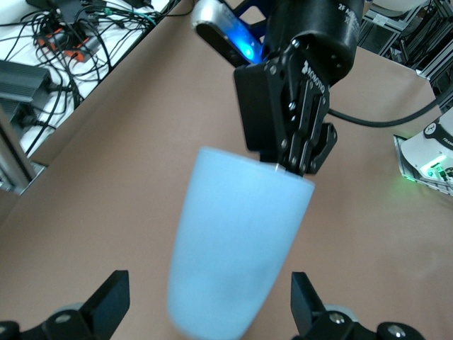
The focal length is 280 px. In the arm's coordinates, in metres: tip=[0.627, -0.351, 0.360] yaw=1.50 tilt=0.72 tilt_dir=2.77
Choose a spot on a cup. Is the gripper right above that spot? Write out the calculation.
Cup: pixel (237, 263)
Spot straight below the gripper: (210, 277)
Error right in the picture ≈ 0.014 m
Error up in the picture ≈ 0.005 m
Picture right, in the arm's axes = (cos(yaw), sin(yaw)) = (cos(1.50), sin(1.50)) = (0.071, 0.997)
Picture up, in the arm's axes = (-sin(yaw), cos(yaw)) = (-0.997, 0.071)
Move = error right · picture right + error up · picture up = 0.014 · (0.071, 0.997) + 0.005 · (-0.997, 0.071) = (-0.004, 0.014) m
Goal = tip + move = (0.627, -0.351) + (-0.004, 0.014) = (0.623, -0.337) m
Distance to move = √((-0.004)² + 0.014²) = 0.015 m
Lined up (within 0.02 m)? 0.015 < 0.02, so yes
